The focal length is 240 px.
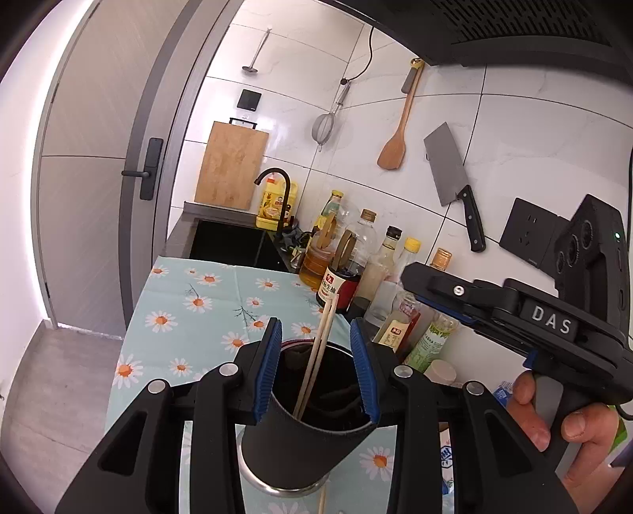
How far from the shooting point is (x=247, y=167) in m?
0.969

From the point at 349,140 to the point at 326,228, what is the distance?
15.94 inches

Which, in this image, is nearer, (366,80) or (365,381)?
(365,381)

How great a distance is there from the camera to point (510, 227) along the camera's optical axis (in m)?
0.302

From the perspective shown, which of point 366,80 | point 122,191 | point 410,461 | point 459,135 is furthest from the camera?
point 122,191

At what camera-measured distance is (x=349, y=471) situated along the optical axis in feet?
0.745

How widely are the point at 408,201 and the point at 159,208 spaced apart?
101.6 cm

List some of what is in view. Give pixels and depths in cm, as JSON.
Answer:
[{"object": "dark round cup", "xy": [300, 446], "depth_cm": 13.7}]

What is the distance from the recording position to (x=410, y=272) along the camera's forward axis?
0.141 metres

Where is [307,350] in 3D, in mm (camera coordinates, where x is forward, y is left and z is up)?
(217, 10, -80)

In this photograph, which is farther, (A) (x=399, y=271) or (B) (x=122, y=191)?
(B) (x=122, y=191)

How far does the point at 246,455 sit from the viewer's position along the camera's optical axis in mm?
193

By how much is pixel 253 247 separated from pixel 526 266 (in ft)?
3.306

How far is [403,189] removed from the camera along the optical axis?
551 mm

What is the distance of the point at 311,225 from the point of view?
0.992 metres

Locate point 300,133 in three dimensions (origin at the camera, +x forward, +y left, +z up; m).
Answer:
(0.997, 0.081, 0.598)

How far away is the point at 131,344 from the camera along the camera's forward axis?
0.941 ft

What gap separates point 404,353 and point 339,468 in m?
0.256
